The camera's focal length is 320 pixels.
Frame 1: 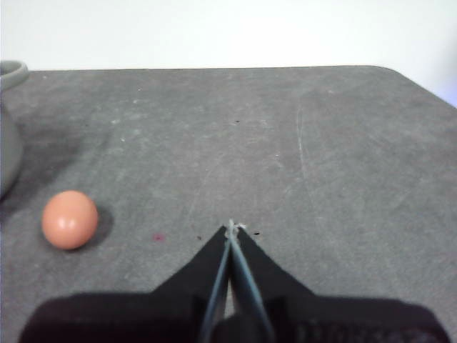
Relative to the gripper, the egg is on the left.
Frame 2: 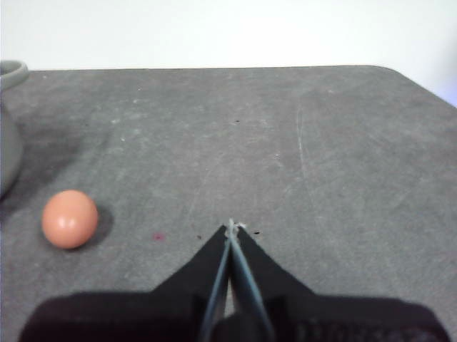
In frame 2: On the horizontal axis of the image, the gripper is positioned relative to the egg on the right.
